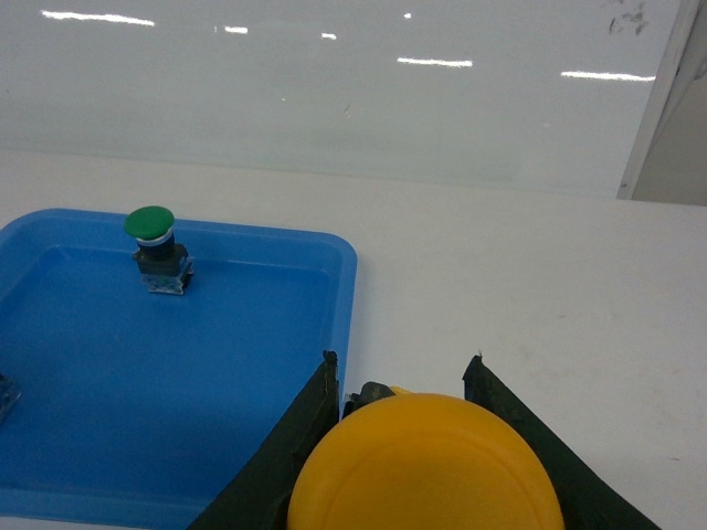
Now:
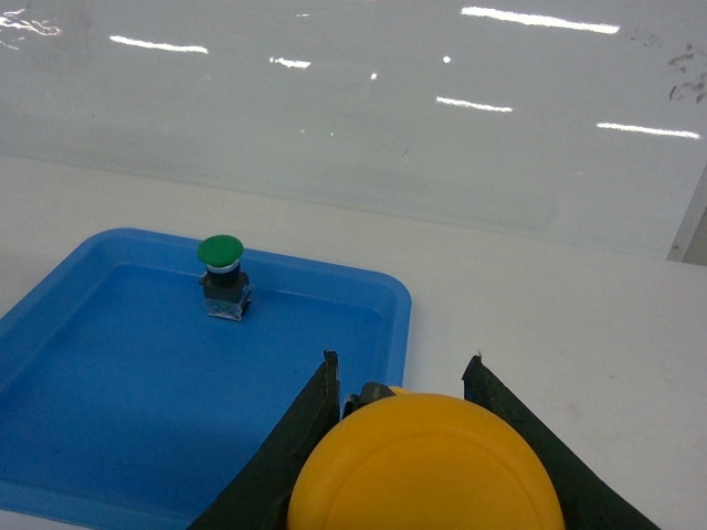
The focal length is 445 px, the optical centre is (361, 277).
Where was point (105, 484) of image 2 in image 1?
[44, 472]
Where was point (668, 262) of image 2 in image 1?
[617, 200]
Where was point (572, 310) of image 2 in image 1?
[522, 256]
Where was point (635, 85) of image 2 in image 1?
[575, 20]
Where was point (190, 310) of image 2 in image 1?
[129, 289]
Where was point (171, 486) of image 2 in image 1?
[115, 466]
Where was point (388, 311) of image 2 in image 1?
[335, 272]
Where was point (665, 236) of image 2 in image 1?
[613, 175]
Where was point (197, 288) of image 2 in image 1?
[133, 265]
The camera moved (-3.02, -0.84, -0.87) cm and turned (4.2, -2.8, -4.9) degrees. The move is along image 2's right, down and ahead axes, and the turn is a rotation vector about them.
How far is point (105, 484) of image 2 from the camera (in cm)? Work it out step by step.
In image 1: (44, 472)
Lens distortion: small
Corrected for the turn = (44, 472) rotated by (-4.2, 2.8, 4.9) degrees = (49, 477)
Disparity in x = 49 - 105 = -56 px
Pixels from centre = 49 - 361 = -312 px
Depth = (focal length * move right - pixels from centre * move ahead) / disparity = (445 * (-3.02) - (-312) * (-0.87)) / (-56) = (-1343.9 - 271.44) / (-56) = -1615.34 / (-56) = 28.8 cm
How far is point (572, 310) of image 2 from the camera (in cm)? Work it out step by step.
In image 1: (522, 256)
Lens distortion: small
Corrected for the turn = (522, 256) rotated by (-4.2, 2.8, 4.9) degrees = (547, 304)
Disparity in x = 547 - 572 = -25 px
Pixels from centre = 547 - 361 = 186 px
Depth = (focal length * move right - pixels from centre * move ahead) / disparity = (445 * (-3.02) - 186 * (-0.87)) / (-25) = (-1343.9 - (-161.82)) / (-25) = -1182.08 / (-25) = 47.3 cm
